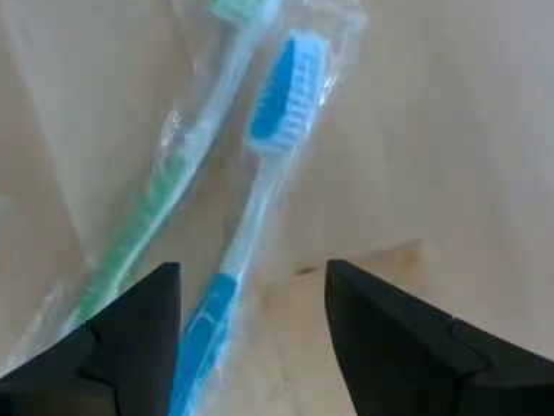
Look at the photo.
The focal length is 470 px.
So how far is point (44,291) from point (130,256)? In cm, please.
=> 2.9 cm
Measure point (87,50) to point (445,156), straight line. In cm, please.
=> 10.1 cm
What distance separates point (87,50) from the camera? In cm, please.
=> 12.5 cm
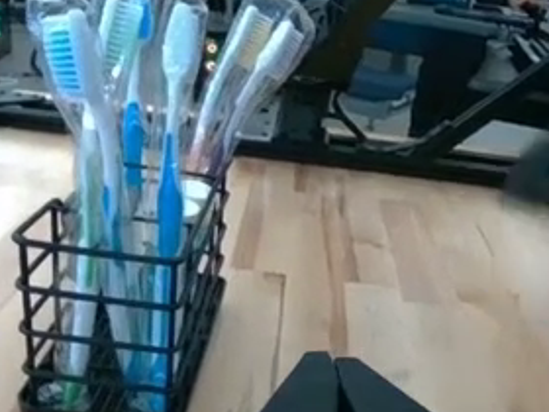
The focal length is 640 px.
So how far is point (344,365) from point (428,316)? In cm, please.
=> 39.2 cm
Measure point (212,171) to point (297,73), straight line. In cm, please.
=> 38.6 cm
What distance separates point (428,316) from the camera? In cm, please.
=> 47.4 cm
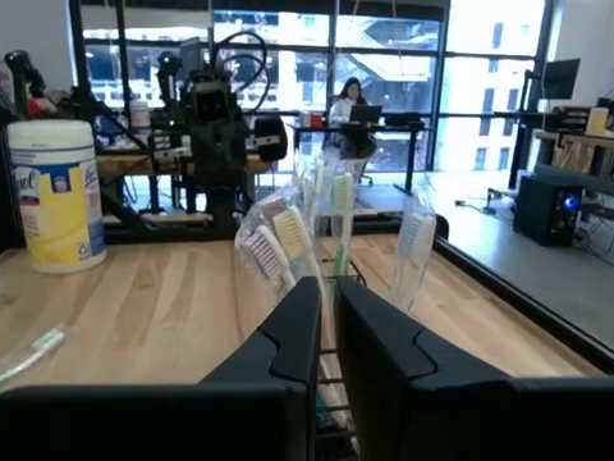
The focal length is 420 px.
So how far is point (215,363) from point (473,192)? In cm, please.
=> 428.9 cm
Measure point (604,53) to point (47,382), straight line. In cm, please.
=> 586.8 cm
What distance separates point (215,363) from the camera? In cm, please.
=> 41.2 cm
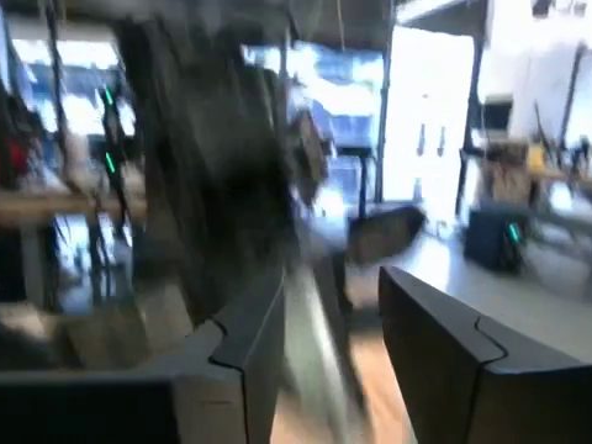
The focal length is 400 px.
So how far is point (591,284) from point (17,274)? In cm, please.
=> 322.5 cm
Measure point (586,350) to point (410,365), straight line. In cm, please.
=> 255.2 cm
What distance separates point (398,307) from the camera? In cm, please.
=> 9.0 cm
